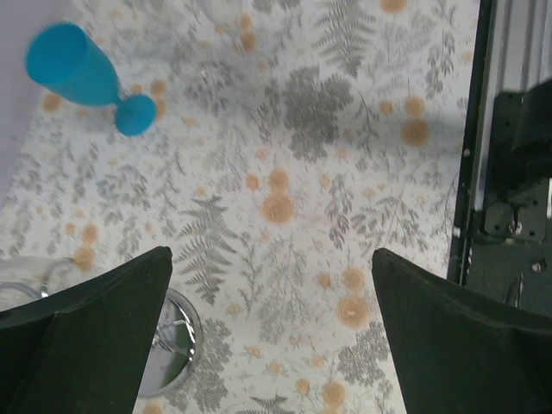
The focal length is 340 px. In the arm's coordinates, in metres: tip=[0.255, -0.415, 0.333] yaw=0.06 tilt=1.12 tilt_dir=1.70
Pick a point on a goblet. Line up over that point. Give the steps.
Goblet: at (65, 62)
Where the gripper would land: (307, 280)
Gap right in the image ≈ -0.302 m
Gap up in the image ≈ 0.276 m
Image right, in the arm's axes = (cos(yaw), sin(yaw)) = (cos(0.06), sin(0.06)) = (0.998, 0.060)
Image up, in the arm's axes = (-sin(yaw), cos(yaw)) = (-0.060, 0.998)
Move = gap right × image right + gap up × image up = -0.302 × (0.998, 0.060) + 0.276 × (-0.060, 0.998) = (-0.318, 0.257) m
New position = tip + move = (0.255, -0.415) + (-0.318, 0.257) = (-0.063, -0.158) m
Distance to move = √((-0.318)² + 0.257²) = 0.409 m
Lined up before the move (within 0.02 m)? 0.409 ≥ 0.02, so no
